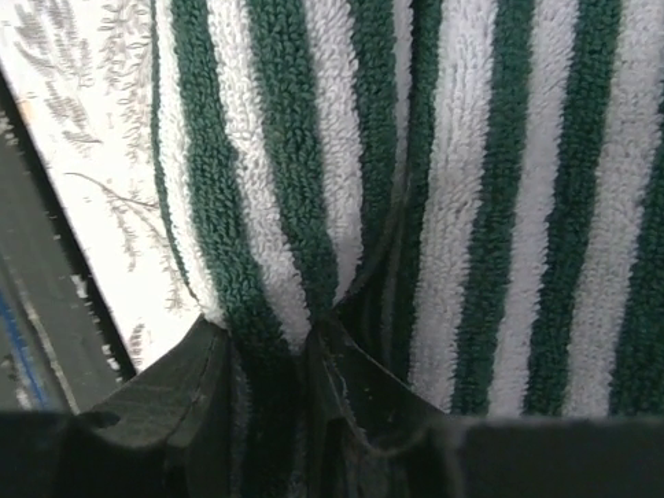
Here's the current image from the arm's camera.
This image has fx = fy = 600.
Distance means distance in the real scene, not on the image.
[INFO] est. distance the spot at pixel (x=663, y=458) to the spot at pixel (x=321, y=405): 5.1cm
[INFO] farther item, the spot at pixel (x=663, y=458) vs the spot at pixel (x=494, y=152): the spot at pixel (x=494, y=152)
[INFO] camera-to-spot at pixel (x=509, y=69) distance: 11.6cm
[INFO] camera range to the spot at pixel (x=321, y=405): 8.1cm
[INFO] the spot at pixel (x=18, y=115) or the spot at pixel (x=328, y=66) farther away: the spot at pixel (x=18, y=115)
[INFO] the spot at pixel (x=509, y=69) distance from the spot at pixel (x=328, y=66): 3.7cm
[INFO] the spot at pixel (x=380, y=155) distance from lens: 11.1cm
